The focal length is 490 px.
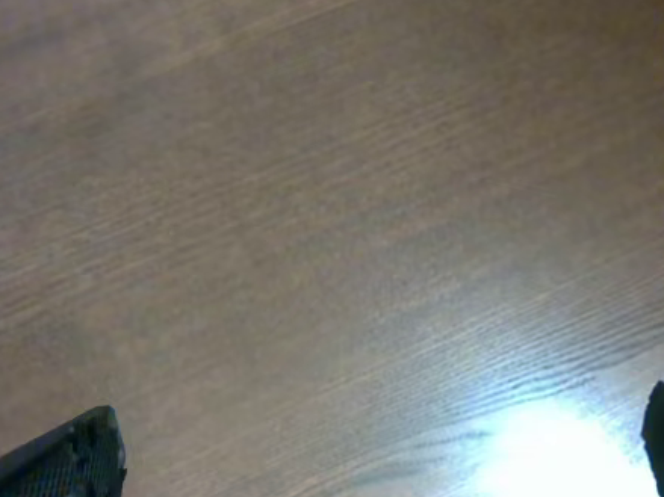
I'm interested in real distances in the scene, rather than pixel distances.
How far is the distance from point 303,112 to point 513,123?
0.130 m

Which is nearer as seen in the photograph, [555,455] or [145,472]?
[145,472]

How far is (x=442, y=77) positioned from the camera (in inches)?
11.68

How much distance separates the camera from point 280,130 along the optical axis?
287 millimetres

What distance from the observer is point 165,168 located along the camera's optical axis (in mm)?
280

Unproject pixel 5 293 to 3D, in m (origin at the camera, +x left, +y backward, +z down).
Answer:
(0.175, -0.272, 0.024)

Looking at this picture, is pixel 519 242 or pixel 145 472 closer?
pixel 145 472

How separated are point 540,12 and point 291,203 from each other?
199 mm

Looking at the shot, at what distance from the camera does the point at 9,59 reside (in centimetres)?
27.4

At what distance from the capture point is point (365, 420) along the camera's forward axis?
0.948 feet

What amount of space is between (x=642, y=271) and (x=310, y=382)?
22.5cm

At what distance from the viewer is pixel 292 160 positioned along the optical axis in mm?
287

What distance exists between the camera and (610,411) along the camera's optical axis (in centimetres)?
30.4

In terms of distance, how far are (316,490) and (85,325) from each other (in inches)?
6.35

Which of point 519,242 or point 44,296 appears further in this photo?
point 519,242

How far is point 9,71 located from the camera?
0.274 metres

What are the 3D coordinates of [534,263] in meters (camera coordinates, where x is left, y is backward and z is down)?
(-0.127, -0.301, 0.009)

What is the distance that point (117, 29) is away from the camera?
0.279 meters

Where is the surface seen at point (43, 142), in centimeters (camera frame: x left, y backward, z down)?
(15.7, -27.5, -5.8)

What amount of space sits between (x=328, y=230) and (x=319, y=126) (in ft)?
0.201

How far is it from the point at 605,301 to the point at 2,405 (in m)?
0.359
